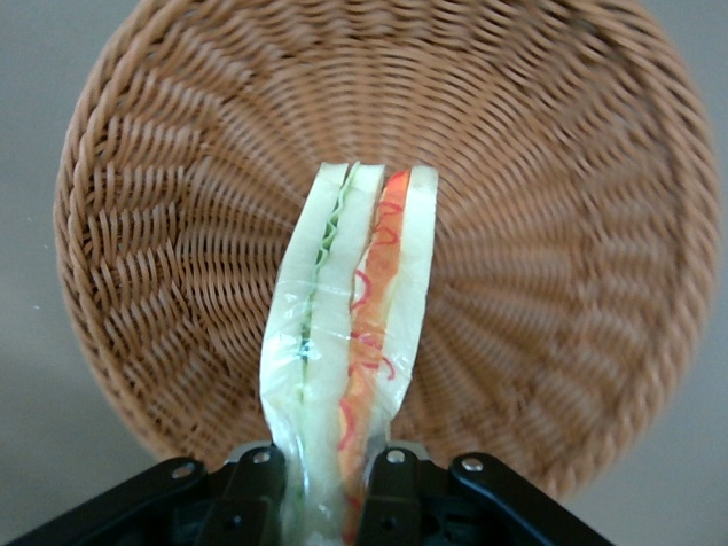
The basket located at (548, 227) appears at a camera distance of 0.228 m.
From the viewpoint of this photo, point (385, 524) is 0.085 m away.
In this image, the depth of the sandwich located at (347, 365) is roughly 0.127 m.
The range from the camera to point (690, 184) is 0.180 m.
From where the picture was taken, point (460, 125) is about 0.222 m away.
